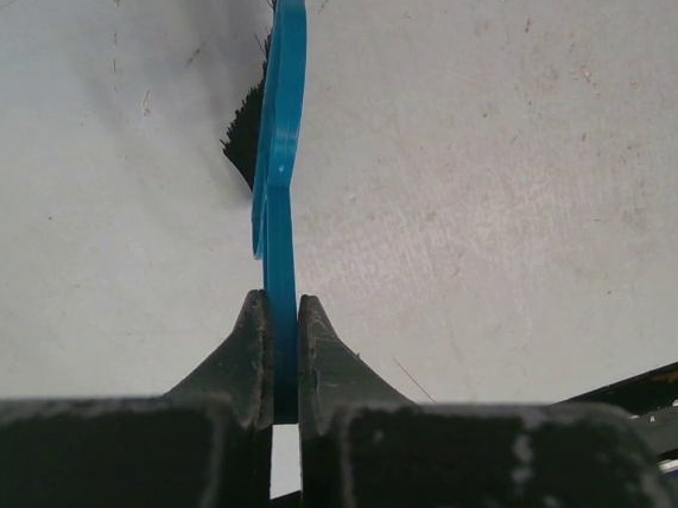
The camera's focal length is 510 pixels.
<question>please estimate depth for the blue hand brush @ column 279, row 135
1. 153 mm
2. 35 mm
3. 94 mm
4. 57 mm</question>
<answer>1. 153 mm</answer>
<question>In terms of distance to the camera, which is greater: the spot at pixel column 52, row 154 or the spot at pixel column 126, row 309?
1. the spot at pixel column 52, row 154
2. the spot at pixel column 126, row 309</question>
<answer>2. the spot at pixel column 126, row 309</answer>
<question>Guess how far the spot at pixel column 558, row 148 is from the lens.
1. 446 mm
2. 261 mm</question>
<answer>2. 261 mm</answer>
